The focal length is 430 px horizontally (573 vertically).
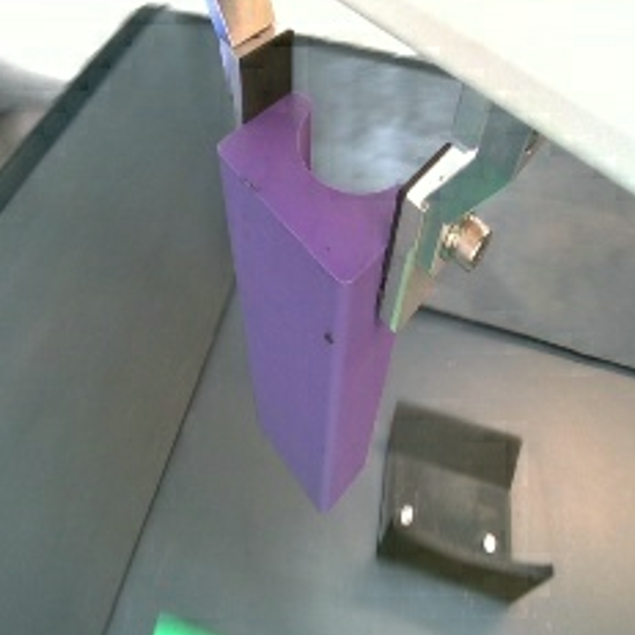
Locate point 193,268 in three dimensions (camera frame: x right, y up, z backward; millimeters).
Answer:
(-136, 41, -469)

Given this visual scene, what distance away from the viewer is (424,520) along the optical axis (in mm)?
401

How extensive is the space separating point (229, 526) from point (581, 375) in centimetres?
40.4

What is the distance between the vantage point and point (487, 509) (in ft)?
1.346

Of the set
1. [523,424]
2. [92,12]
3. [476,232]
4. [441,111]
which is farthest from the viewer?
[92,12]

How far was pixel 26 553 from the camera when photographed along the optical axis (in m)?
0.305

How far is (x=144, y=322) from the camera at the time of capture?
410 mm

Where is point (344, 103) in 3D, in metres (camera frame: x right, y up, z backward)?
(0.032, 0.190, -0.507)

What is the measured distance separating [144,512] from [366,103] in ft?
1.326

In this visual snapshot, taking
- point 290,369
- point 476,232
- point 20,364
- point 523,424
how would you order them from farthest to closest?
point 523,424 → point 20,364 → point 290,369 → point 476,232

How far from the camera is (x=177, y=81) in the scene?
1.602 feet

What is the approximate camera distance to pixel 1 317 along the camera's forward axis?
0.315 meters

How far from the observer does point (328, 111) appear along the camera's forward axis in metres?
0.509

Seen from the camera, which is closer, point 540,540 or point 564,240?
point 540,540

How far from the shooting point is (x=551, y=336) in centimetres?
50.6

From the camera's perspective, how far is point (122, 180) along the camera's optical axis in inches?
16.31

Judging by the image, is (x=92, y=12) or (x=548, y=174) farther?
(x=92, y=12)

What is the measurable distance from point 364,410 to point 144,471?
0.266 metres

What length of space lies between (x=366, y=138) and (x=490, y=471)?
0.989 ft

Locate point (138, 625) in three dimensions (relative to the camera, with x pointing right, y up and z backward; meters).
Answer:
(-0.148, -0.192, -0.349)

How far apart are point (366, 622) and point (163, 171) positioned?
38.5cm

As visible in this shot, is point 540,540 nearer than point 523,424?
Yes

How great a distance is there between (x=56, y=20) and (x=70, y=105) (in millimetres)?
388
